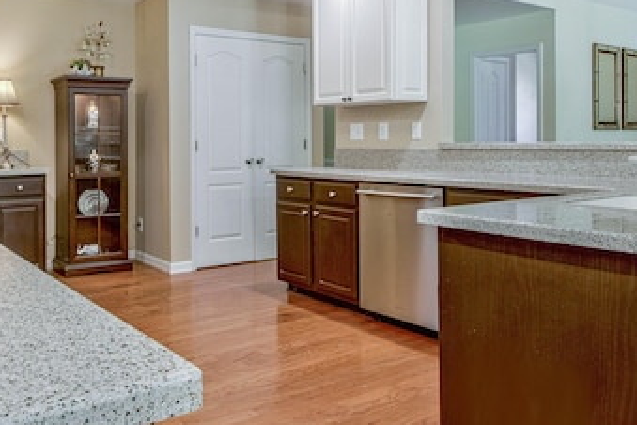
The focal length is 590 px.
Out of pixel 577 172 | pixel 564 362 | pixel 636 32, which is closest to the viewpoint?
pixel 564 362

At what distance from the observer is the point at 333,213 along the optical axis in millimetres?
3793

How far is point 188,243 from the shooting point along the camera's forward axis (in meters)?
4.80

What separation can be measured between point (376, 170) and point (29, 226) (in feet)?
8.40

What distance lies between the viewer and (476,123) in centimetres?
670

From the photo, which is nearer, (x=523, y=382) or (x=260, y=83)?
(x=523, y=382)

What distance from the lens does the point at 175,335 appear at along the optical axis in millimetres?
3247

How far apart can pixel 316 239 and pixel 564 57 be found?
3.39 m

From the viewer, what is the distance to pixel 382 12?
146 inches

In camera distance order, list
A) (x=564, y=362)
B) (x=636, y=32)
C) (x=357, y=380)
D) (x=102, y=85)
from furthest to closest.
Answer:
(x=636, y=32) > (x=102, y=85) > (x=357, y=380) > (x=564, y=362)

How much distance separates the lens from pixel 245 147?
16.7 feet

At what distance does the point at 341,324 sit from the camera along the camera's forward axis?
11.7 feet

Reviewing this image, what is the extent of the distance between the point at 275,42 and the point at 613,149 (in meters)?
3.01

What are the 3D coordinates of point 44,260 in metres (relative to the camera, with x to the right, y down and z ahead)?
(-2.09, 0.37, 4.26)

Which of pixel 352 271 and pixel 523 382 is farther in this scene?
pixel 352 271

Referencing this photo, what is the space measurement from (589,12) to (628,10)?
638mm

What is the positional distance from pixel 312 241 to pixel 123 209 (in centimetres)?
177

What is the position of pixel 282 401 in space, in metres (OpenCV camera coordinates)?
(-0.16, 0.76, 2.51)

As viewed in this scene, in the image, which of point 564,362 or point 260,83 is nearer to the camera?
point 564,362

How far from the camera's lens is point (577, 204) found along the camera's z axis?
2.06 meters

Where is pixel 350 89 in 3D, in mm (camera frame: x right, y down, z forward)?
(197, -826, 3945)

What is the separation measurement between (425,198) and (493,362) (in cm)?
162

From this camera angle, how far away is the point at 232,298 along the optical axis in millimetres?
4066
